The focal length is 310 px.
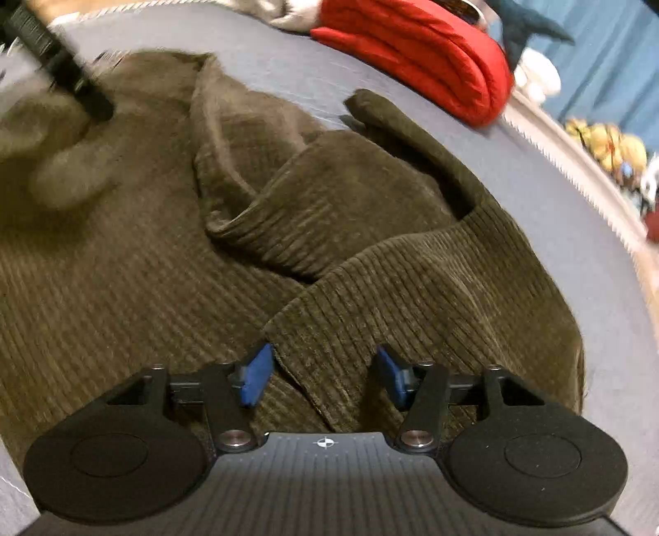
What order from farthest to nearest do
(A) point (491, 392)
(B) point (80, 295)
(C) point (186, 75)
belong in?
(C) point (186, 75) → (B) point (80, 295) → (A) point (491, 392)

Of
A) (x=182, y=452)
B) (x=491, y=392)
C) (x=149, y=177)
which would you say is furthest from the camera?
(x=149, y=177)

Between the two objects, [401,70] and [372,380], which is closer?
[372,380]

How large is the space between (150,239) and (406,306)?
14.6 cm

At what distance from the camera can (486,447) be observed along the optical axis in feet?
0.165

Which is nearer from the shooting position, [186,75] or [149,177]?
[149,177]

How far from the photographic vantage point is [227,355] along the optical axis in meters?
0.141

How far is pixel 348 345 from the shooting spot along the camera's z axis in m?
0.135

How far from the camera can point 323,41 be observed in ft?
2.277

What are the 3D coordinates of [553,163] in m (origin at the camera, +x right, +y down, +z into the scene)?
(0.870, -0.443, 0.888)

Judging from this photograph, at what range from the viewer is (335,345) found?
0.135 meters

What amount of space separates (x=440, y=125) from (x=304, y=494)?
630mm

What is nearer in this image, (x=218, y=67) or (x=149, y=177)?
(x=149, y=177)

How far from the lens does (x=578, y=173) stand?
86.1cm

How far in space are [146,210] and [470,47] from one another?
72.1 centimetres

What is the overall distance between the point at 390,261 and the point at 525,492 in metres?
0.121

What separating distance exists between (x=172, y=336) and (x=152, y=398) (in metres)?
0.072

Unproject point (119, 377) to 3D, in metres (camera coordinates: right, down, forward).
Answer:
(-0.096, 0.045, 0.113)

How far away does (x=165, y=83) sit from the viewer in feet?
0.819

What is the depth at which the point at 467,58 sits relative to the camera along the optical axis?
0.507 metres

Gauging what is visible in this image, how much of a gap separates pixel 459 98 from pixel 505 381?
740 millimetres

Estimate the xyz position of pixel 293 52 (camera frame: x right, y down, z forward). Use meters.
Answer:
(-0.076, -0.505, 0.554)

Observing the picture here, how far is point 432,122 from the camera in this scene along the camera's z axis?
0.517 meters
